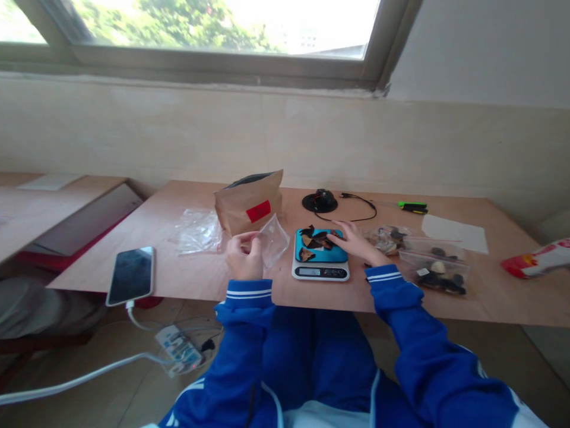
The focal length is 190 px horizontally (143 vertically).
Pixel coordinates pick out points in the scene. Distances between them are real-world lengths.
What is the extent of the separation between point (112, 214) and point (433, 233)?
44.50 inches

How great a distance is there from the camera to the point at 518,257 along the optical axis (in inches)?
16.30

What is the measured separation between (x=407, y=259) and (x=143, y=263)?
2.033 ft

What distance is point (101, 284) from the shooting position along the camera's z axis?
0.43m

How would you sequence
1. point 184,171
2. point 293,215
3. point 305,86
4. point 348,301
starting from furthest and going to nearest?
point 184,171 > point 293,215 > point 305,86 > point 348,301

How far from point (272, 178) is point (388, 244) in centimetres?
36.5

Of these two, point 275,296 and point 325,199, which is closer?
point 275,296

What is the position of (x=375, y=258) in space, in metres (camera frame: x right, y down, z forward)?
(0.172, 0.113, 0.345)

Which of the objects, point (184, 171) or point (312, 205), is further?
point (184, 171)

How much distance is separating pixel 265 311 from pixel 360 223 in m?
0.42

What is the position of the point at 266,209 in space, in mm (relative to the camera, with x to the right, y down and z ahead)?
(-44, -15, 487)

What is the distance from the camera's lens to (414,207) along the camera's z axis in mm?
607

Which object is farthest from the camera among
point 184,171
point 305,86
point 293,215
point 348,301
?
point 184,171

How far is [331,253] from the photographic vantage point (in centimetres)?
45.6

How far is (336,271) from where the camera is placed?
1.425 ft

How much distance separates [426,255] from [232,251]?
1.463ft

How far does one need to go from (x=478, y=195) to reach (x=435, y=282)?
1.751 feet

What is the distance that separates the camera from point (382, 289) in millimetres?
306

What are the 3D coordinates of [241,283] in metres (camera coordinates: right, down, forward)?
(-0.067, 0.146, 0.302)

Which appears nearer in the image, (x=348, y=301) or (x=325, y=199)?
(x=348, y=301)

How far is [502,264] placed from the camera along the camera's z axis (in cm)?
44.2

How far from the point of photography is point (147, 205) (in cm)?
66.2

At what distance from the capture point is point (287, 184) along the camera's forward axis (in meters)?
0.69
